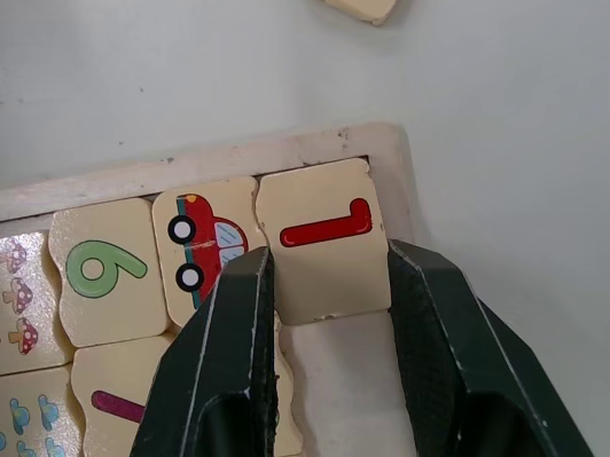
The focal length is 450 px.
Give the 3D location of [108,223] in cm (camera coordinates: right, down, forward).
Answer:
(-5.0, -0.1, 11.3)

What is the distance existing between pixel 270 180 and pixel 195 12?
0.167 ft

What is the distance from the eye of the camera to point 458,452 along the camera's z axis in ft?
0.217

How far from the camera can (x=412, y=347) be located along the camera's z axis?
85mm

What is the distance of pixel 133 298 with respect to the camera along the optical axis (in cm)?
11.2

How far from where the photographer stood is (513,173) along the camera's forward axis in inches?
4.62

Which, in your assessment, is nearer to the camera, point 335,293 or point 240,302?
point 240,302

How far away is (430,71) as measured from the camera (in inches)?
4.60

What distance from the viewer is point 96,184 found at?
0.115 meters

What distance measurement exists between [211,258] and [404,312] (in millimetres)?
48

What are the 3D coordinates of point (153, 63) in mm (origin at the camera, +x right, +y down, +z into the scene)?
(-40, -43, 117)

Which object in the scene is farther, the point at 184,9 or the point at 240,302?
the point at 184,9

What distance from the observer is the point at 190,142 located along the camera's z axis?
0.117 metres

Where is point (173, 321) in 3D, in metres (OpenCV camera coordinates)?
(-0.033, 0.023, 0.112)

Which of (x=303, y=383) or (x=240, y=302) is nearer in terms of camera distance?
(x=240, y=302)

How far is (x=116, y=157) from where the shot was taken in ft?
0.383

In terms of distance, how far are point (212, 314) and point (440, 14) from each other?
0.095 m

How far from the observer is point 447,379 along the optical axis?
0.066 meters

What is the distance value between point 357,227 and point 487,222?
0.039 metres

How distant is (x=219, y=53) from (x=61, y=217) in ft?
0.194
